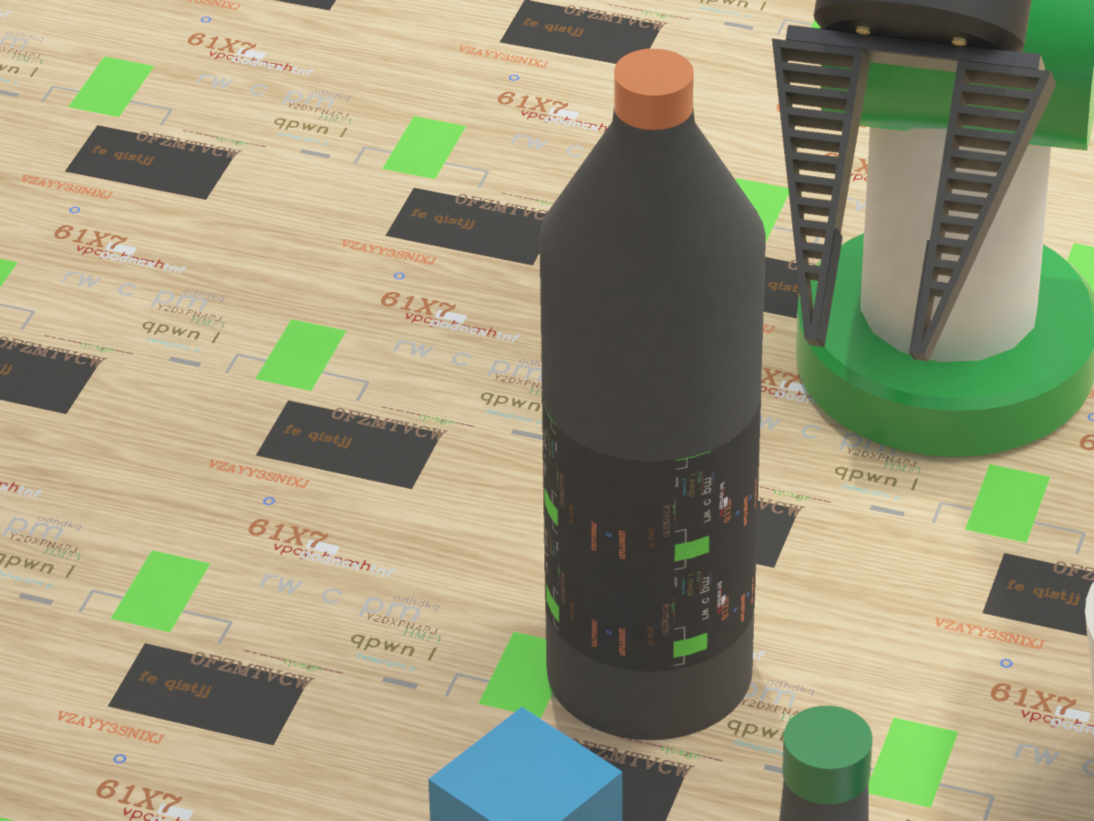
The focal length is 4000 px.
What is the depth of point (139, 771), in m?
1.66
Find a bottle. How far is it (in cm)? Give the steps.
Location: (651, 418)
Endpoints: (541, 394), (760, 394)
Size in pixels = 760 − 541 = 219 px
Physical size ≈ 8.7 cm
Depth = focal length × physical size ÷ size in pixels = 4000 × 8.7 ÷ 219 = 158.9 cm
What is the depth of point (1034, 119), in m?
1.39
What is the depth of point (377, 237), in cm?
192.9
